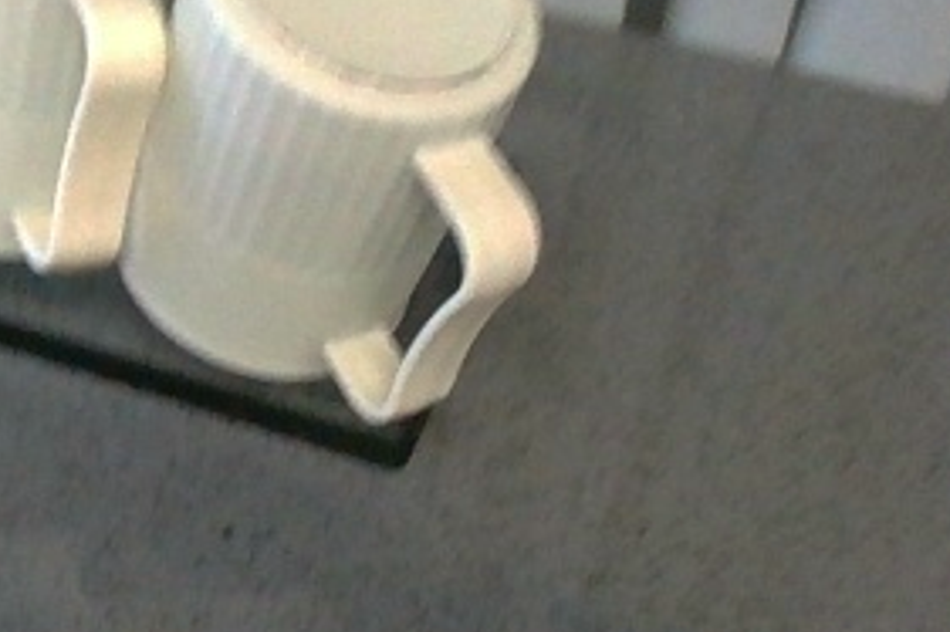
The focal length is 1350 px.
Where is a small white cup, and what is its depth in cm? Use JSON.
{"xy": [353, 28], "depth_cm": 27.6}
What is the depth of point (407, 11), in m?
0.284
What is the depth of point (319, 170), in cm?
27.9
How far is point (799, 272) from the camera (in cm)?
45.5
